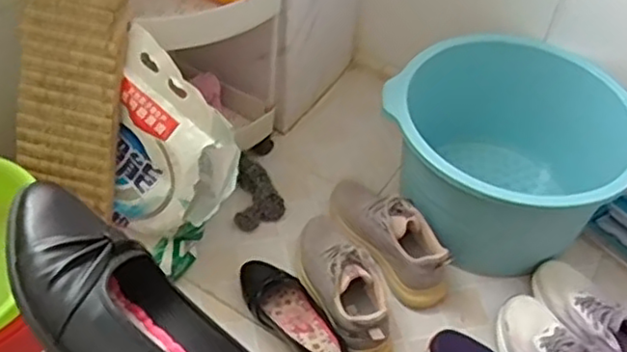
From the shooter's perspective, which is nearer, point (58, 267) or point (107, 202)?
point (58, 267)

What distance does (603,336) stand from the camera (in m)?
0.901

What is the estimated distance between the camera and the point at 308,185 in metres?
1.144

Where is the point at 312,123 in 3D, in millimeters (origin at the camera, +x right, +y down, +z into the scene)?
(-3, -112, 1431)

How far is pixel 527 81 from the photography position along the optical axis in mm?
1140

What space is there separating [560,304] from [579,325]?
38 millimetres

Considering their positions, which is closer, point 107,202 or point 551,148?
point 107,202

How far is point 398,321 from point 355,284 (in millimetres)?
112

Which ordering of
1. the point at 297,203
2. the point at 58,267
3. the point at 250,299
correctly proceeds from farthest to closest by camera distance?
the point at 297,203 → the point at 250,299 → the point at 58,267

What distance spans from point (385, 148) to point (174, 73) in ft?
1.819

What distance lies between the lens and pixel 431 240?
100.8 cm

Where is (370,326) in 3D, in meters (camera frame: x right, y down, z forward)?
(0.076, 0.198, 0.881)

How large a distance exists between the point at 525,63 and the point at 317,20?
0.418m

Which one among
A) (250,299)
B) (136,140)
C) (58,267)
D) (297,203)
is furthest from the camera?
(297,203)

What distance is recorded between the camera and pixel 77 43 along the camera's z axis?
33.33 inches

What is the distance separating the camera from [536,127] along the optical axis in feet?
3.887

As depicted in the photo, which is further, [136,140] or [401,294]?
[401,294]

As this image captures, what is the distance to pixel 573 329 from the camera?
976 millimetres

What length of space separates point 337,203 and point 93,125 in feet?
1.383

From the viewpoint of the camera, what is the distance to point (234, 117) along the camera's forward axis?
1207mm

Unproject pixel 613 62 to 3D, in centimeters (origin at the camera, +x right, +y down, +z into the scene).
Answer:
(49.4, -18.8, 110.3)

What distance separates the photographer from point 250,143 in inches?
47.56

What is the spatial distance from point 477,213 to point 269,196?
13.20 inches
